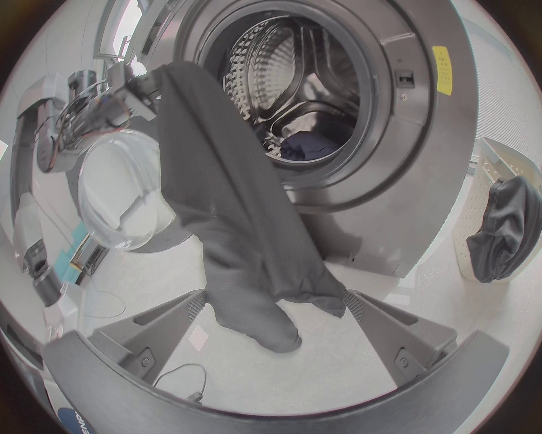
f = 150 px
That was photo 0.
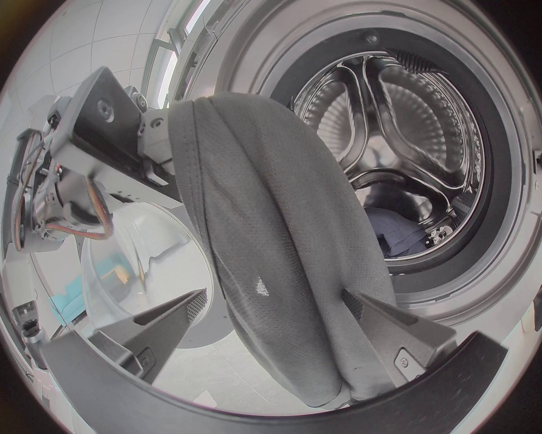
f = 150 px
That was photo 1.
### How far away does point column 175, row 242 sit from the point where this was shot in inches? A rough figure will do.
8

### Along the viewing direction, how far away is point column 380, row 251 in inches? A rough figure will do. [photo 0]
10

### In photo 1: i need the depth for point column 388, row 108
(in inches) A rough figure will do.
9

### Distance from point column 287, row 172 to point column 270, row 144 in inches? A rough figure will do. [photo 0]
11

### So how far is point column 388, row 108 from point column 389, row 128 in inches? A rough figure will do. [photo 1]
2

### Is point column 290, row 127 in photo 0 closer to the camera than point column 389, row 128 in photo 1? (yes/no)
No.

